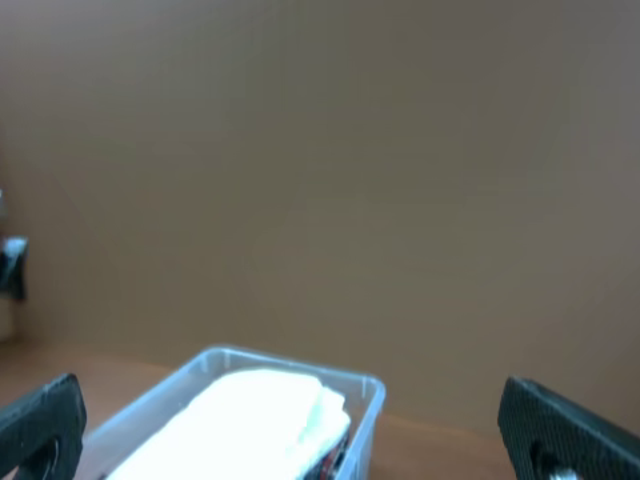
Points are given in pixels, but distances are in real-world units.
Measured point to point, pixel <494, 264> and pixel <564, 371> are 0.179 m apart.
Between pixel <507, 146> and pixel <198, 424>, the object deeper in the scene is pixel <507, 146>.
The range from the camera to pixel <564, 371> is 0.611 m.
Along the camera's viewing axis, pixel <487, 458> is 0.616 m out.
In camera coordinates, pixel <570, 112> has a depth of 0.533 m.
